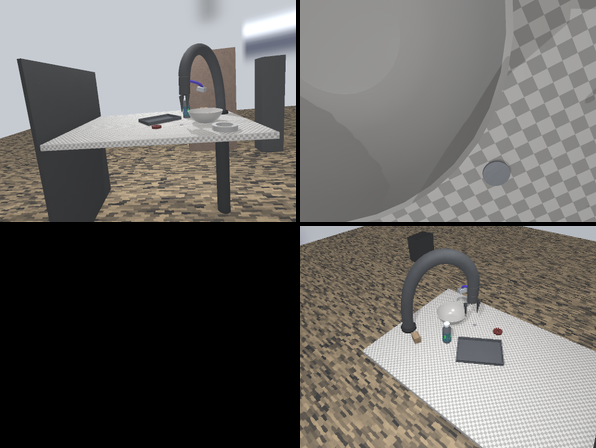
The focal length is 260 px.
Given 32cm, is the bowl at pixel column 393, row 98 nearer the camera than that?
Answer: yes
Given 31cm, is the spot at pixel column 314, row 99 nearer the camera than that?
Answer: yes
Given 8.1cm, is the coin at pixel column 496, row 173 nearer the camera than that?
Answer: no
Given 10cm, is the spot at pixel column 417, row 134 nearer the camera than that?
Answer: no
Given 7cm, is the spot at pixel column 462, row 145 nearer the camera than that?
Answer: no
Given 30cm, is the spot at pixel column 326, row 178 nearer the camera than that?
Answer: yes
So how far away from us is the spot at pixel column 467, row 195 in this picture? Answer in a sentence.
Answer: From the viewpoint of this photo, the spot at pixel column 467, row 195 is 20.6cm away.
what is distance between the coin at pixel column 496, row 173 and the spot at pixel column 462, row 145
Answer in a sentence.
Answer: A string stretched from the coin at pixel column 496, row 173 to the spot at pixel column 462, row 145 would measure 8.5cm.
